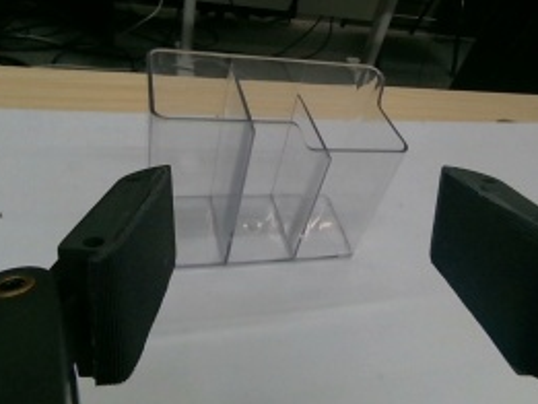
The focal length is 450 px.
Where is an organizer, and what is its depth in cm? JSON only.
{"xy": [277, 141], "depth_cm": 20.5}
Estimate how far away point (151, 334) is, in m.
0.218
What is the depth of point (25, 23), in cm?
160.3
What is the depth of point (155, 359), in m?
0.210
